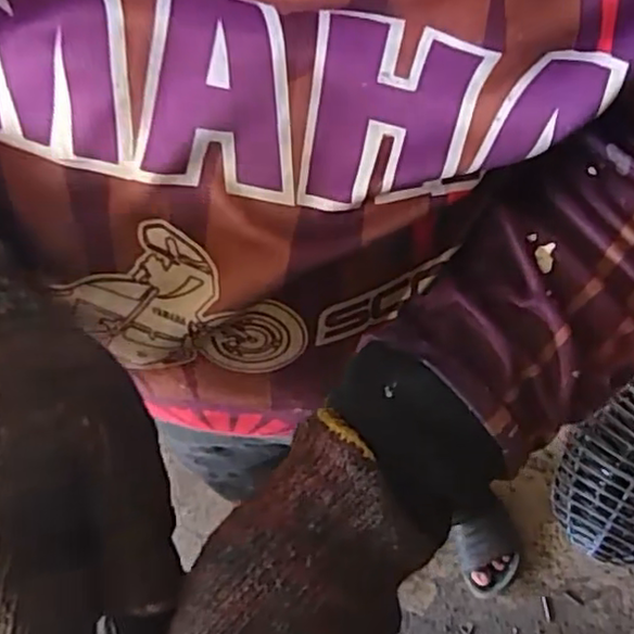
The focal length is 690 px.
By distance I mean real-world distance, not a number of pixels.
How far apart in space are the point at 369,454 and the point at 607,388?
0.098 m

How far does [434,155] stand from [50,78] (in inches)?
4.67

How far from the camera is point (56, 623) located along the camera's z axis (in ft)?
0.688

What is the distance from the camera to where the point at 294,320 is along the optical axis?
272 mm

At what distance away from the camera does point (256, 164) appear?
0.243 m

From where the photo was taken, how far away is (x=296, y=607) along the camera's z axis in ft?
0.659

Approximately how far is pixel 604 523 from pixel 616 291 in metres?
0.869

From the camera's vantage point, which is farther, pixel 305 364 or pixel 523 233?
pixel 305 364

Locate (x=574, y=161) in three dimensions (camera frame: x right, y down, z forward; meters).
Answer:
(0.099, -0.060, 0.255)

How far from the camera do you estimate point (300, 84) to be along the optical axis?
22.9 cm

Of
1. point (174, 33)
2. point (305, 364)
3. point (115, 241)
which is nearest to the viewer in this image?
point (174, 33)

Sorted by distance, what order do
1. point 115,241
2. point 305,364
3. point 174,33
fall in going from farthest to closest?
point 305,364 → point 115,241 → point 174,33

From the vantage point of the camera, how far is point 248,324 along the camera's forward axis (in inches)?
10.71

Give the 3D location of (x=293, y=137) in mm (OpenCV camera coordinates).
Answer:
(-5, -58, 238)

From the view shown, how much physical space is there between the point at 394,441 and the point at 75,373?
0.327ft

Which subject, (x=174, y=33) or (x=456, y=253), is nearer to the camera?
(x=174, y=33)

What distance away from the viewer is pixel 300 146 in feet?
0.786

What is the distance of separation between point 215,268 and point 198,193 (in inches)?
1.04

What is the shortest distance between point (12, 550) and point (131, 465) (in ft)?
0.127

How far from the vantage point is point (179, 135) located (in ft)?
0.789

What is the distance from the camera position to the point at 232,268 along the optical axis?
25.5 centimetres

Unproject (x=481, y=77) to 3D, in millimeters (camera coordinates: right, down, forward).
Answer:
(51, -73, 212)
